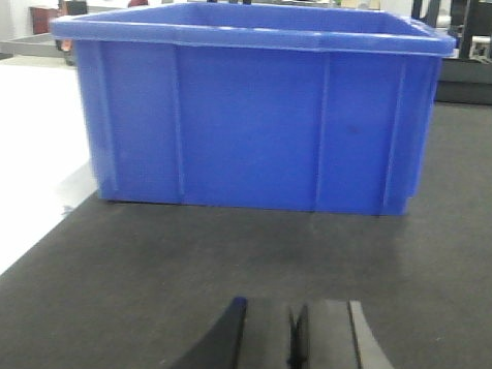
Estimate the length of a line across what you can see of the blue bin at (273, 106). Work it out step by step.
Real span ≈ 31.9 cm
Opposite edges: (82, 96), (429, 115)
Span in the image = √((429 − 82)² + (115 − 96)²) = 348 px
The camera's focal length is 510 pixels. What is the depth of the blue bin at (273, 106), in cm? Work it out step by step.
Depth = focal length × real span / span in the image = 510 × 31.9 / 348 = 46.8 cm
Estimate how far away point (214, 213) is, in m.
0.50
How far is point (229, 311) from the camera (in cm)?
11.1
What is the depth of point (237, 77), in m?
0.45
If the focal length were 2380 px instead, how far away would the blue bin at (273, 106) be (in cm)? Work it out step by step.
Depth = focal length × real span / span in the image = 2380 × 31.9 / 348 = 218.2 cm
